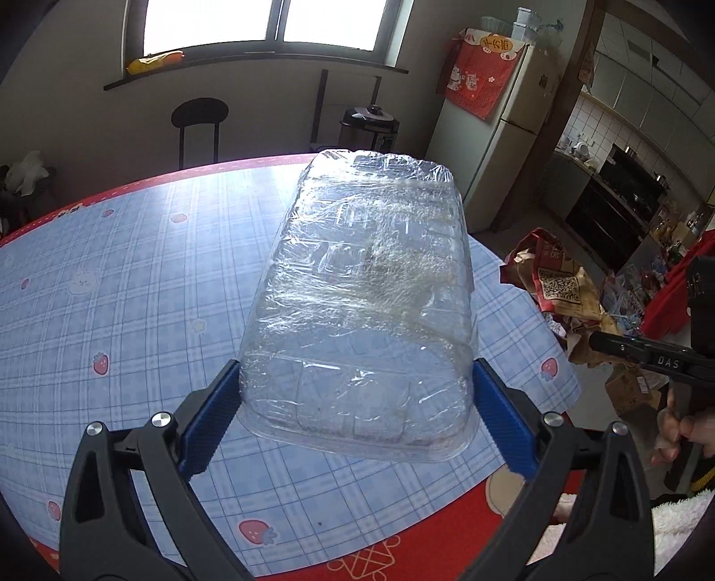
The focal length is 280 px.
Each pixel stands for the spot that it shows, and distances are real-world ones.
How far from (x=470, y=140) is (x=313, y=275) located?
65.68 inches

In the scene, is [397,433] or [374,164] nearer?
[397,433]

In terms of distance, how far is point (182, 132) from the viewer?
0.818 metres

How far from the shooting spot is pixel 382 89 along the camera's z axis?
1.313m

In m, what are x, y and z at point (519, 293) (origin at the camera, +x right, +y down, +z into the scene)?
(0.223, 0.009, 0.336)

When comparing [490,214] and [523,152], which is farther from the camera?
[490,214]

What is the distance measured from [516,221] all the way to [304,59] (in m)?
2.211

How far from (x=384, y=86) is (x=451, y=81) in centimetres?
43.2

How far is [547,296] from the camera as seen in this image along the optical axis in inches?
6.94

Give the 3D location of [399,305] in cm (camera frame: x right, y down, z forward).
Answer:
(1.7, 0.8, 11.4)

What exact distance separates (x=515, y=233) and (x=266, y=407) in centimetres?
249.5

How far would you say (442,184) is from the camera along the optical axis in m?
0.163

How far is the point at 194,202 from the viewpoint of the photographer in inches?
15.40

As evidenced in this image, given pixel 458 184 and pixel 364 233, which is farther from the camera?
pixel 458 184

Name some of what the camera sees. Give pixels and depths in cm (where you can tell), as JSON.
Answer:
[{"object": "clear plastic food tray", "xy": [367, 304]}, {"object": "table", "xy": [134, 286], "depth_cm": 26.6}]

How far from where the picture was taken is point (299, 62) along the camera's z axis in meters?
0.975

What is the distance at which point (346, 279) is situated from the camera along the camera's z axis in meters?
0.121

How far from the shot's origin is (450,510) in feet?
0.596
